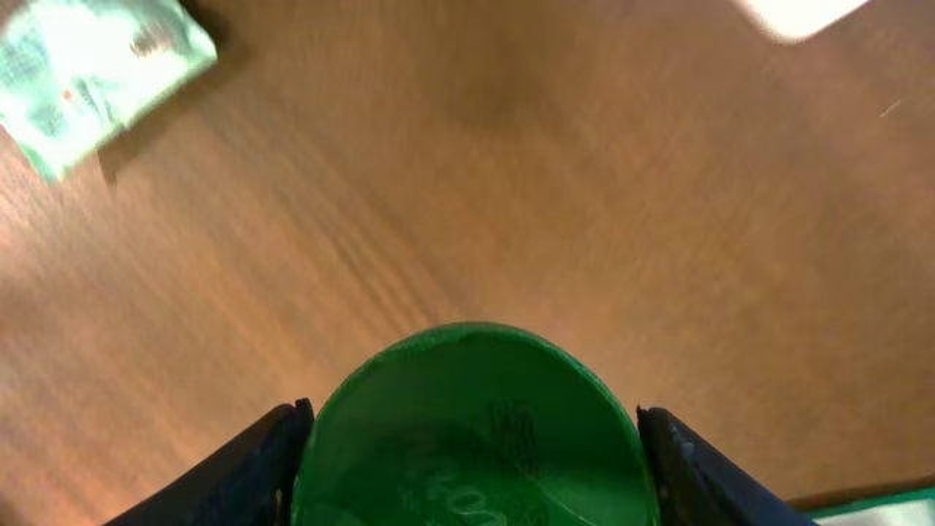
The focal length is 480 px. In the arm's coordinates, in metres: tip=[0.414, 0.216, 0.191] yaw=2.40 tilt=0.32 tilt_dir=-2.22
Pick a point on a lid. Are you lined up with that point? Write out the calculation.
Lid: at (475, 433)
Where the gripper would land: (462, 435)
Offset right in the image ~ 0.003 m
Offset up in the image ~ 0.008 m
Image right, in the arm's axes = (cos(yaw), sin(yaw)) = (cos(2.40), sin(2.40)) = (-0.737, 0.675)
Image up, in the arm's axes = (-sin(yaw), cos(yaw)) = (-0.675, -0.737)
Move = offset right * image right + offset up * image up = 0.003 * (-0.737, 0.675) + 0.008 * (-0.675, -0.737) = (-0.008, -0.004) m
New position = tip + move = (0.414, 0.216) + (-0.008, -0.004) = (0.406, 0.212) m
Distance to move = sqrt((-0.008)**2 + (-0.004)**2) = 0.009 m
Lined up (within 0.02 m)? 0.009 < 0.02, so yes
